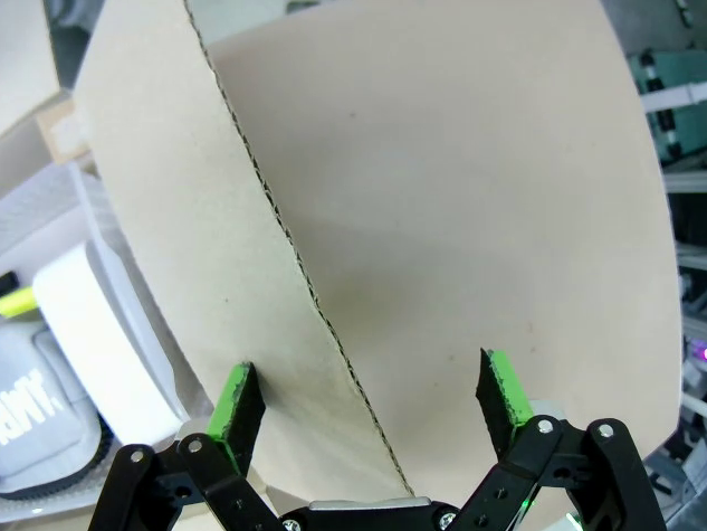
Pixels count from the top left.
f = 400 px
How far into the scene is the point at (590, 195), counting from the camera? 12.9 in
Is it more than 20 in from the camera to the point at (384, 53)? No
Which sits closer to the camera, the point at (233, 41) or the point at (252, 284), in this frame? The point at (252, 284)
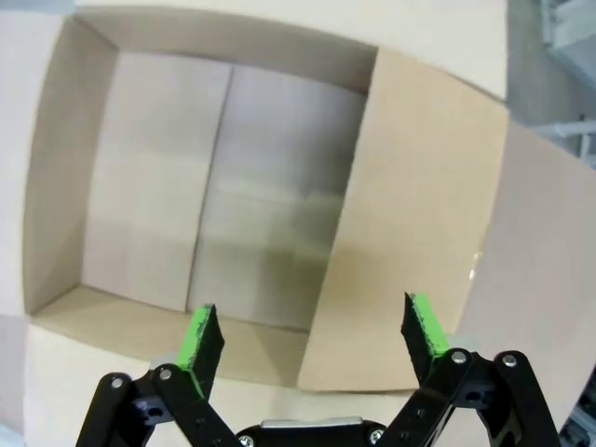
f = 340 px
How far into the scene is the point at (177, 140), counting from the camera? 12.0 in
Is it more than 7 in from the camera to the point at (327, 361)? Yes
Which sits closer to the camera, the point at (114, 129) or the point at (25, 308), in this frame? The point at (25, 308)
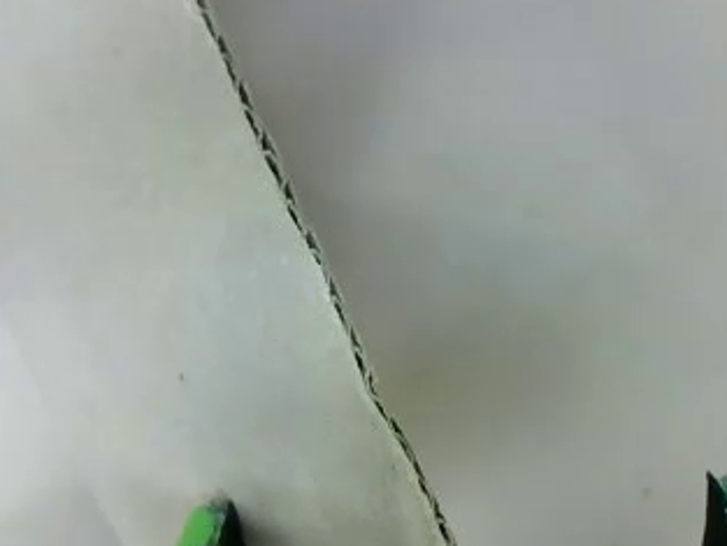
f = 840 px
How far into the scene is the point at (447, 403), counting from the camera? 12.2 in
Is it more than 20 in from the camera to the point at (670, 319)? No
